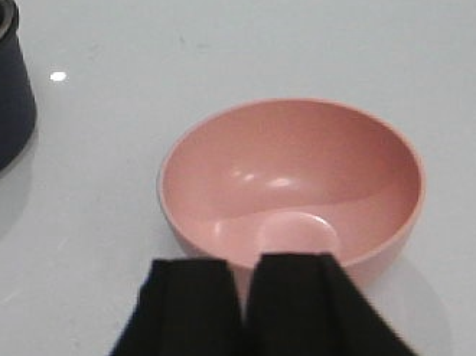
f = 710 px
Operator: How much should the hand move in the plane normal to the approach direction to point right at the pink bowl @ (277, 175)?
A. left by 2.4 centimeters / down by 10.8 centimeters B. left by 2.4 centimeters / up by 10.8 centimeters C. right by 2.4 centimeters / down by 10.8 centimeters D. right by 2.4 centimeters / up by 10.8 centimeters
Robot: C
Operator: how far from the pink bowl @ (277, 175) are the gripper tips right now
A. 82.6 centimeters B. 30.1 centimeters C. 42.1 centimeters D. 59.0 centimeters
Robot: B
